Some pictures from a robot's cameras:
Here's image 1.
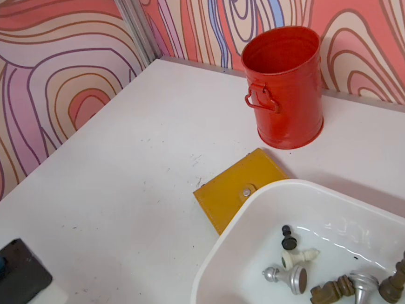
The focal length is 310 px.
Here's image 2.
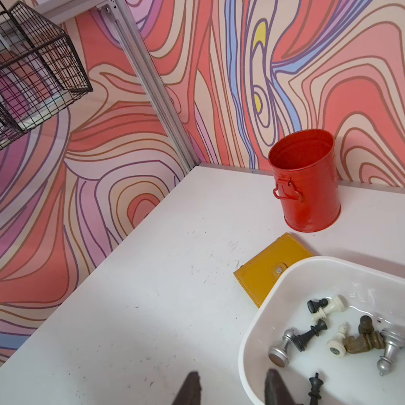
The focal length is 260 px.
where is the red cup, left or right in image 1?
right
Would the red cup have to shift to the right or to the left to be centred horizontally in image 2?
left
